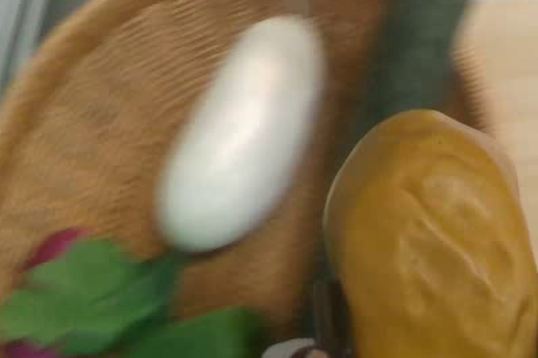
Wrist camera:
<question>Pushing it away from the image centre, which direction does the green leaf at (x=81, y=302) go: right or left? Format: JSON</question>
<answer>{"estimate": "left"}</answer>
<question>Moving the green leaf away from the photo's centre by pushing: which side is the pusher on, right or left? Format: JSON</question>
<answer>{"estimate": "right"}</answer>
<question>If a crop mistakenly cut the part of the wicker basket at (x=90, y=119) out of the photo, which half was removed, right or left? Format: JSON</question>
<answer>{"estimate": "left"}</answer>
